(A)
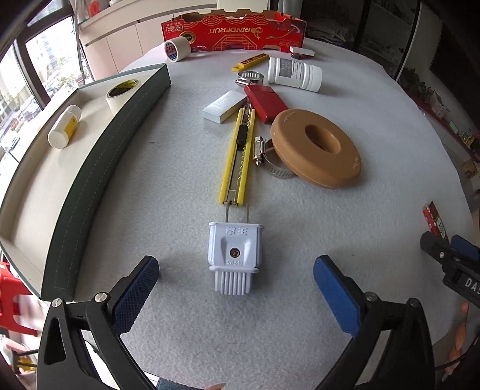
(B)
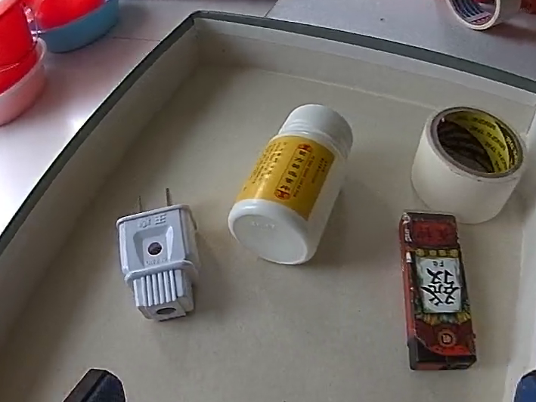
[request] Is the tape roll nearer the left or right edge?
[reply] right
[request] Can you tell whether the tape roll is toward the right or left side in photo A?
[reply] left
